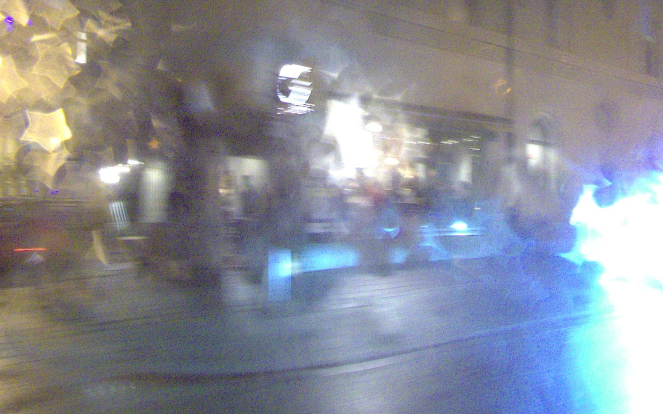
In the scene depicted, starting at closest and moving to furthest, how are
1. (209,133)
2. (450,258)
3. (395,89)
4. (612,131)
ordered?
1. (209,133)
2. (395,89)
3. (450,258)
4. (612,131)

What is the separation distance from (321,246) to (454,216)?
4616 mm

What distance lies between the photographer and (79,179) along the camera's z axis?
738cm

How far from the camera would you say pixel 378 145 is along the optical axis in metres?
16.4

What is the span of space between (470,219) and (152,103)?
7935mm

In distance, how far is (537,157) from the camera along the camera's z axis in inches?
589

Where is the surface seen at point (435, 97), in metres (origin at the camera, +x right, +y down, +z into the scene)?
(2.36, -2.42, 10.72)

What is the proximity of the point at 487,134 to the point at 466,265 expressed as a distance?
3592mm

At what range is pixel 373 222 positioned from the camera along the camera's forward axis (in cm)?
1049

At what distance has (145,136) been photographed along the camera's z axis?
792cm

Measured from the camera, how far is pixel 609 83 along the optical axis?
15026 millimetres

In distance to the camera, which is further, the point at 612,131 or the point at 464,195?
the point at 612,131

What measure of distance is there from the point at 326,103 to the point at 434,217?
4182 millimetres

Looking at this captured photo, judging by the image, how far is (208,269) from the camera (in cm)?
888

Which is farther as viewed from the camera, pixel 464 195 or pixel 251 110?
pixel 464 195

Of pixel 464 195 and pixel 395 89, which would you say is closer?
pixel 395 89

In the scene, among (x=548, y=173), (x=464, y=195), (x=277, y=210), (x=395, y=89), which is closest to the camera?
(x=277, y=210)

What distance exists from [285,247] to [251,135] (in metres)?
2.01

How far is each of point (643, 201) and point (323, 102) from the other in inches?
511

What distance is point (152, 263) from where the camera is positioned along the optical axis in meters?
8.89

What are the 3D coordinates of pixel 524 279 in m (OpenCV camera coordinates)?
(3.45, 1.25, 8.62)

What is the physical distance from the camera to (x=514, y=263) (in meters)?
10.3

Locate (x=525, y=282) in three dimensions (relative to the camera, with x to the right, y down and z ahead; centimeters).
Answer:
(335, 126, 836)
